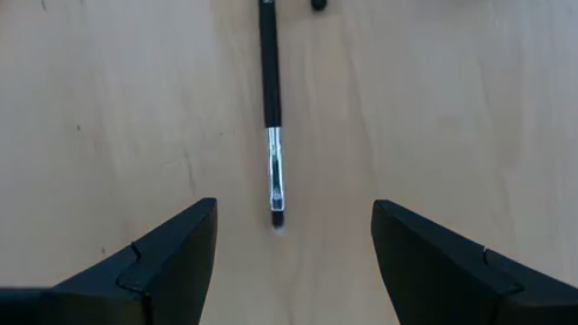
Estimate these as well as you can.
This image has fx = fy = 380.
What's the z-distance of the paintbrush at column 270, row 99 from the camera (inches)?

About 5.4 inches from the camera.

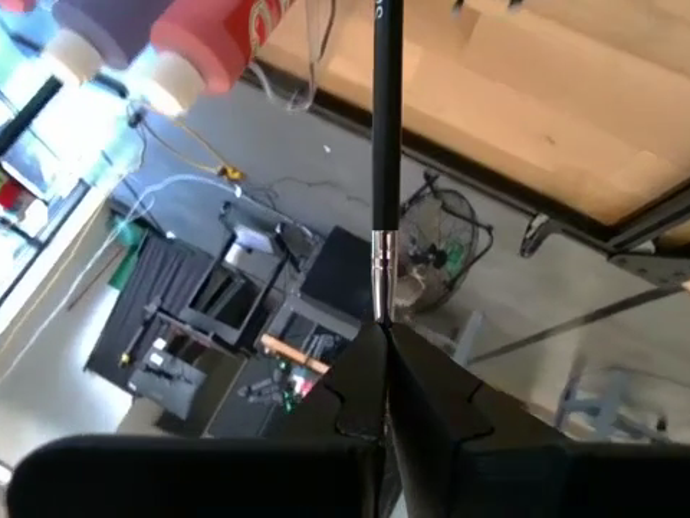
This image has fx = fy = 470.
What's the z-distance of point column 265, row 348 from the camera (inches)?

About 120.1 inches from the camera.

